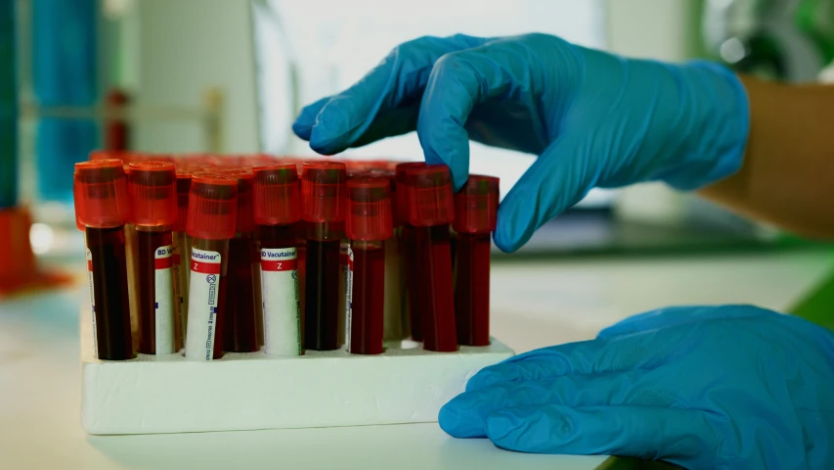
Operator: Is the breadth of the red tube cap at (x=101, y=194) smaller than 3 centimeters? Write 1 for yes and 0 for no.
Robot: 1
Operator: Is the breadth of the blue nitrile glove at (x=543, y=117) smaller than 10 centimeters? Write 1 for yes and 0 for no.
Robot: 1
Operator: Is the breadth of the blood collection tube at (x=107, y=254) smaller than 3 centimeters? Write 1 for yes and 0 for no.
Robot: 1
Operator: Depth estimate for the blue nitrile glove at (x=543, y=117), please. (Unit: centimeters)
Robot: 46 centimeters
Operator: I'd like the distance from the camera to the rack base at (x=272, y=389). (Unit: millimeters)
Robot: 368 millimeters
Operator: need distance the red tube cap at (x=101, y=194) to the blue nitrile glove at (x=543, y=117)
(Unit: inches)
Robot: 7 inches
